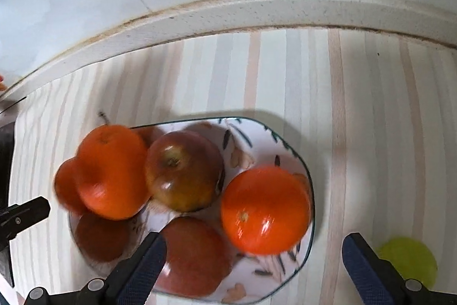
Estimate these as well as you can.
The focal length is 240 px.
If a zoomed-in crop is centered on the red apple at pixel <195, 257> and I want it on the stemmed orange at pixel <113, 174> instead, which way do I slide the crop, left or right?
Left.

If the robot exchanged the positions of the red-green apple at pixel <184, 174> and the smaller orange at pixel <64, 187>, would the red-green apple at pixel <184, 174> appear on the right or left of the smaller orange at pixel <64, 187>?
Left.

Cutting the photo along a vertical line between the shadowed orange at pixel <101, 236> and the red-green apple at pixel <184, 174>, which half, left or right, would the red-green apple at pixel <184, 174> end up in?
Right.

